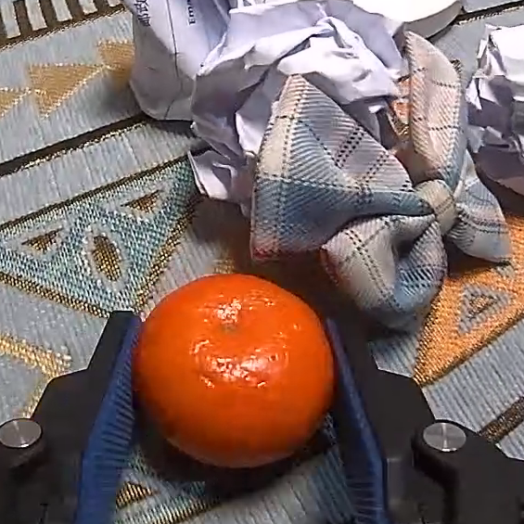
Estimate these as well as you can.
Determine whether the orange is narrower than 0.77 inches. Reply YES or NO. NO
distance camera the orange 3.7 inches
